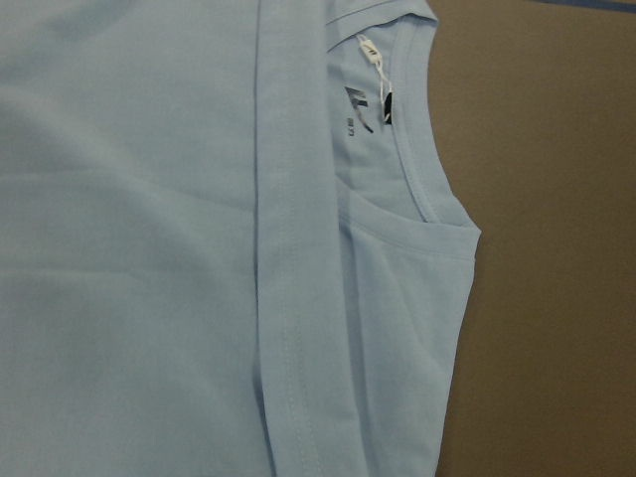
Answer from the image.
Camera-to-point at (209, 46) range in cm?
29.3

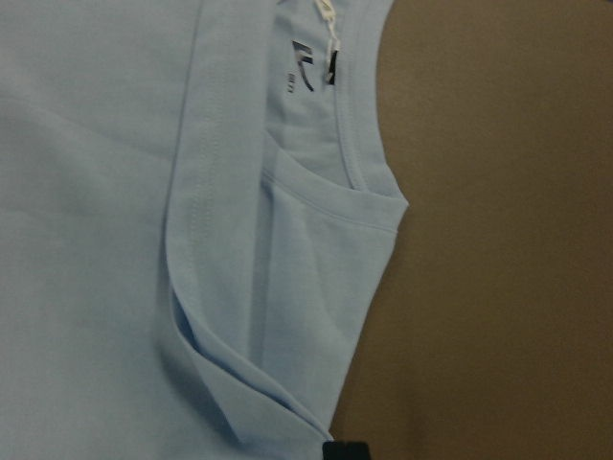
Camera-to-point at (446, 370) range in cm?
21.3

